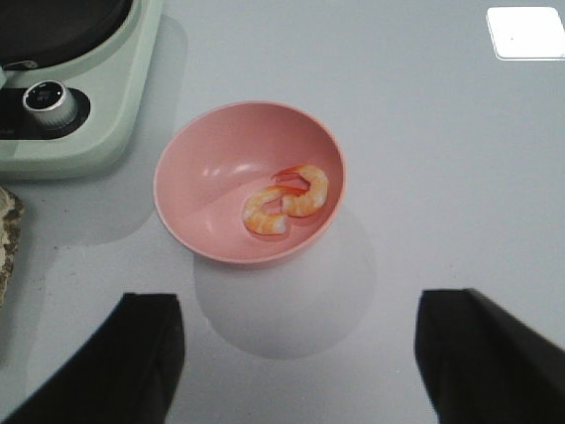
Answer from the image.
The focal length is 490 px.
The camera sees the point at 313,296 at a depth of 14 inches.
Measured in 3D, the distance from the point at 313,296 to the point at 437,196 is 5 inches.
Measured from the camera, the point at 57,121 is 14 inches away.
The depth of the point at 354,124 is 17 inches.
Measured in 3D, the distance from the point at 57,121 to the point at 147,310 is 12 inches.
